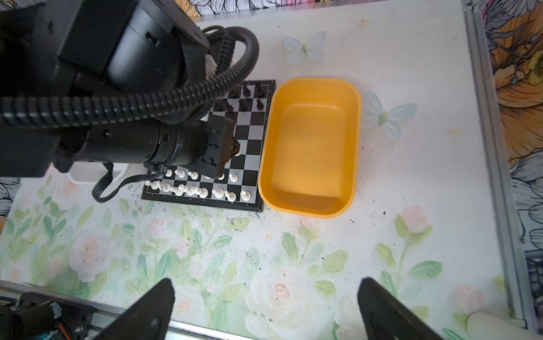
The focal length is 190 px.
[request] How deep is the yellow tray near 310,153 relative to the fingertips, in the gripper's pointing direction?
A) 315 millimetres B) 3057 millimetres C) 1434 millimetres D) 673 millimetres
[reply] A
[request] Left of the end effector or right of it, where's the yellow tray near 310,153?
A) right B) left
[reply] A
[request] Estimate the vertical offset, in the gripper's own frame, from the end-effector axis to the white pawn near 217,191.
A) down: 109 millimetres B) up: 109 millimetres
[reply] A
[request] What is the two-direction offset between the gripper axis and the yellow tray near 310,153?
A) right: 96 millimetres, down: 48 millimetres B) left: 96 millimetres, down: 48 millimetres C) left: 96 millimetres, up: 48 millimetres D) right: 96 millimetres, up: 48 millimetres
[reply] A
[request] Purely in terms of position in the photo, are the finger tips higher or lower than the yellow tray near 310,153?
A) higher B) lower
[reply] B
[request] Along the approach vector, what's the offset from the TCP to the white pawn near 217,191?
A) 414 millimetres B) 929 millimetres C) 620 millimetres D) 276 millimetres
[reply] D
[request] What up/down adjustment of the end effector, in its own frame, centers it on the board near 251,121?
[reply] up: 4 millimetres
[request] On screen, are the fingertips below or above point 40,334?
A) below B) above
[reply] B
